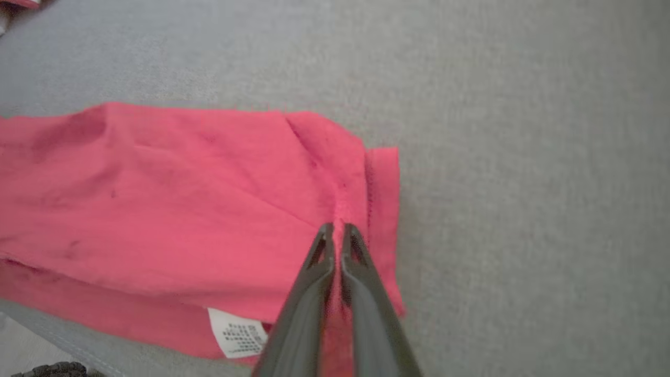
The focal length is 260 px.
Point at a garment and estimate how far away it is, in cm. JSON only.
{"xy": [182, 194], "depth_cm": 16.5}
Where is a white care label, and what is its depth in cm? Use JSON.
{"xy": [238, 333], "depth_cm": 14.7}
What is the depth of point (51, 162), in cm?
18.5
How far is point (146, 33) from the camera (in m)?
0.19
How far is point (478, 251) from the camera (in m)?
0.14
